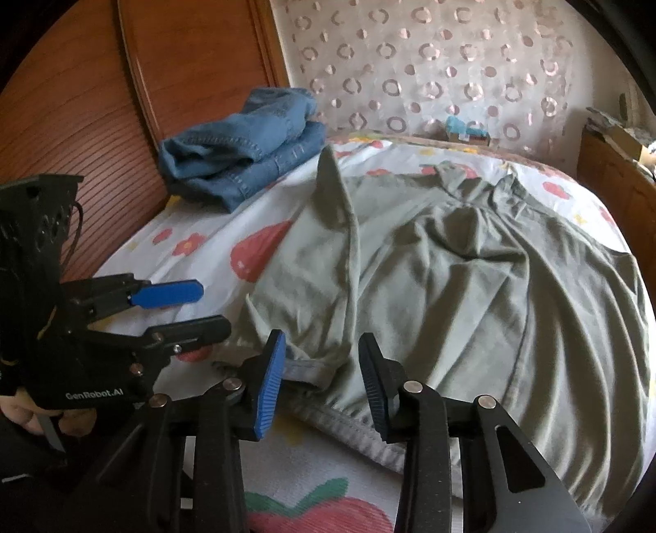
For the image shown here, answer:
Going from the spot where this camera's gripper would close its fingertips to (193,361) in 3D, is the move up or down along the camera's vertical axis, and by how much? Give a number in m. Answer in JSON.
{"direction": "down", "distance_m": 0.024}

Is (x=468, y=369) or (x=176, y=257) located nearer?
(x=468, y=369)

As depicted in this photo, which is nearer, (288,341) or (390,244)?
(288,341)

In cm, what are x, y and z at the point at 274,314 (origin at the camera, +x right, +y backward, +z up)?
(-3.0, -15.9, -2.8)

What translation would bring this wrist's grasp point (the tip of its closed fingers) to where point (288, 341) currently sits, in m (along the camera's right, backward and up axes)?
(-0.020, -0.013, -0.004)

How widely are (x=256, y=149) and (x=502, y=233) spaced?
0.877ft

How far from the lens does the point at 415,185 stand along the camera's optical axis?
0.837ft

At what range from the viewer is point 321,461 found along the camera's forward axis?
95mm

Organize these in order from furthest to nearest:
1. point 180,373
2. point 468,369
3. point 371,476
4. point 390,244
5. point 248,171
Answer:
1. point 248,171
2. point 390,244
3. point 180,373
4. point 468,369
5. point 371,476

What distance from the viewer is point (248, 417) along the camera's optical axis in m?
0.063

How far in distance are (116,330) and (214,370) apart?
0.134m

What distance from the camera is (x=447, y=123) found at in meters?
1.480

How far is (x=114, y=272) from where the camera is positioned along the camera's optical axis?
0.255 metres

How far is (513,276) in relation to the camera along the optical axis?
13.3 cm

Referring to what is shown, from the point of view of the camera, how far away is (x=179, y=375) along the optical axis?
0.140 metres

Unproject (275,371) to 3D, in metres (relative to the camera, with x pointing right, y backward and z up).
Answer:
(-0.018, -0.092, -0.039)

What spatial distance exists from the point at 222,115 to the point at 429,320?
42.60 inches

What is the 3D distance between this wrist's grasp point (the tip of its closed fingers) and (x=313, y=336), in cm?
1.5

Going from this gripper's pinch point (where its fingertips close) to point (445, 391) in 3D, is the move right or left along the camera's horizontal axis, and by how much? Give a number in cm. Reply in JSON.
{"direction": "right", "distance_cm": 5.9}

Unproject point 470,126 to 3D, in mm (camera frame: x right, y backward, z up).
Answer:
(1113, -1416, 1089)

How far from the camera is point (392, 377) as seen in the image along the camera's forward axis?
81mm

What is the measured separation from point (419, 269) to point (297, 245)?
3.80 inches

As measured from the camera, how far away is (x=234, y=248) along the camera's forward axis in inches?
9.04

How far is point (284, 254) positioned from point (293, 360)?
3.55 inches

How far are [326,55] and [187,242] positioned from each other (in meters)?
2.094

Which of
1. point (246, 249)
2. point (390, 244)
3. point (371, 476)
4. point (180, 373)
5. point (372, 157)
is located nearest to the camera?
point (371, 476)

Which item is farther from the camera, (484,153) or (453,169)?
(484,153)
